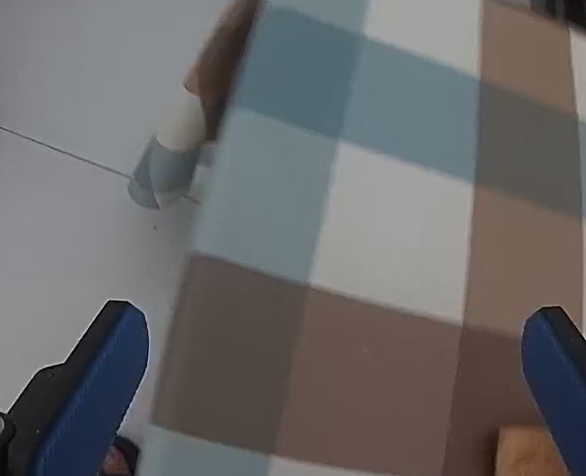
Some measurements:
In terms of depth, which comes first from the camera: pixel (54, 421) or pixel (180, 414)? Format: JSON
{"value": "pixel (54, 421)"}
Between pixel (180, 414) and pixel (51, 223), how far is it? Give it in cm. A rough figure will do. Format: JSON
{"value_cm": 52}
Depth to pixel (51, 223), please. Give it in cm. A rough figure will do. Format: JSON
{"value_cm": 62}
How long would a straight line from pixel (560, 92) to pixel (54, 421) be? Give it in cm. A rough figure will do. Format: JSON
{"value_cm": 29}
